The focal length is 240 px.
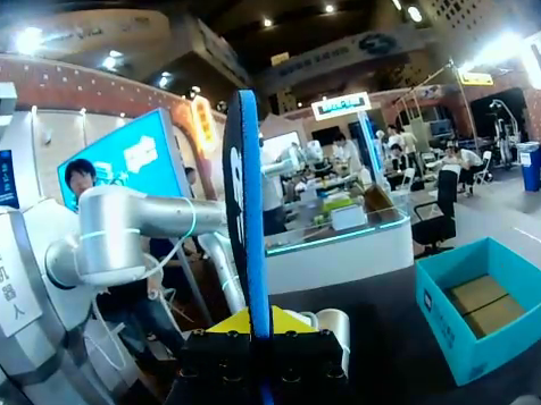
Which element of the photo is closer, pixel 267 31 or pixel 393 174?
pixel 393 174

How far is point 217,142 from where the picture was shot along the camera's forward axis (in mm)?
5419

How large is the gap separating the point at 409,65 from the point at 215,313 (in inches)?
282.78

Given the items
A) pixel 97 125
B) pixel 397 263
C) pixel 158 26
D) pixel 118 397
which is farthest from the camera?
pixel 158 26

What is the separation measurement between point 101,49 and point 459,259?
14.506ft

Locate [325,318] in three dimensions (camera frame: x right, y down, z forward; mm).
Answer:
(129, 264, 494)

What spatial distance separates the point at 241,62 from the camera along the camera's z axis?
606.3cm

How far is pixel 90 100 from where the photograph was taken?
7.828 feet

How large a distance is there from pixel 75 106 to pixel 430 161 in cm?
682.7

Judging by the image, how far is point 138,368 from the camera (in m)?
0.951

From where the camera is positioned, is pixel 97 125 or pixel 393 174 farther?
pixel 393 174

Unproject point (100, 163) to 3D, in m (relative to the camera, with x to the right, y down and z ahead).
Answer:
(-1.186, -0.296, 1.361)

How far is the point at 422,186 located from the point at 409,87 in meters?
3.067

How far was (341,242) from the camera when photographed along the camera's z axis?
1.318m

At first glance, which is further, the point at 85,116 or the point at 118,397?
the point at 85,116

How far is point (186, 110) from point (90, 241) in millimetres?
5032

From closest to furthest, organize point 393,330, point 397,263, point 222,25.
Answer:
point 393,330, point 397,263, point 222,25

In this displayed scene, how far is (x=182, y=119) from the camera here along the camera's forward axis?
447.2cm

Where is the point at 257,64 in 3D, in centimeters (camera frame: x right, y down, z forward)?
(-35.6, -415.5, 629.1)

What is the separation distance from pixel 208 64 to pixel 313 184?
12.045 feet

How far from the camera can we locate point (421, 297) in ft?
1.804

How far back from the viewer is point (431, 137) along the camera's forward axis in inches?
195.16

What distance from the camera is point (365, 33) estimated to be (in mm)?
4916
